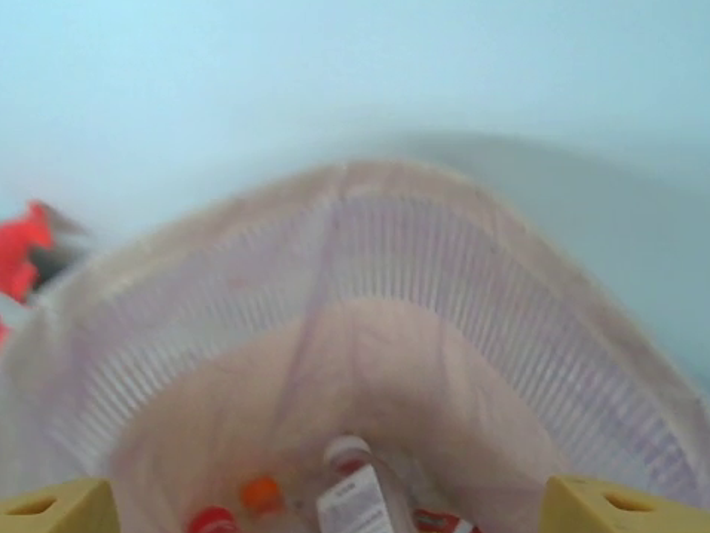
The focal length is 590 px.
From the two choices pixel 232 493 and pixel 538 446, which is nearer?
pixel 538 446

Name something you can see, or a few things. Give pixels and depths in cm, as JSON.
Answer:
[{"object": "bin", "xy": [339, 235], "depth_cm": 32.1}]

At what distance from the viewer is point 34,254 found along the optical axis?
585mm

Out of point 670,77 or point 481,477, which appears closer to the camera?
point 670,77

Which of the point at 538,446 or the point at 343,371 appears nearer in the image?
the point at 538,446

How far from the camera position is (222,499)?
428 millimetres

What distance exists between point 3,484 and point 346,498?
0.27 meters

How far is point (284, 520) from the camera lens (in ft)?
1.47

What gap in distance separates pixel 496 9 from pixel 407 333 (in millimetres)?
193

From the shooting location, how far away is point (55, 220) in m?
0.60

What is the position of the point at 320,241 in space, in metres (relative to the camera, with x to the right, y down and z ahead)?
(-0.019, -0.014, 0.321)

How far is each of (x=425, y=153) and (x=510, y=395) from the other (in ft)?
0.56

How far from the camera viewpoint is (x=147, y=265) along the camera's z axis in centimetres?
27.6

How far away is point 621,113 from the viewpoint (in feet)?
1.12

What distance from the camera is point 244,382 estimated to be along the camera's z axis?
0.37 meters

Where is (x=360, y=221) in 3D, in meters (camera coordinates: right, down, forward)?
(0.003, -0.024, 0.317)

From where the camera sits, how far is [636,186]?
378 mm

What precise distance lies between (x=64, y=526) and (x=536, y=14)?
31.6 cm
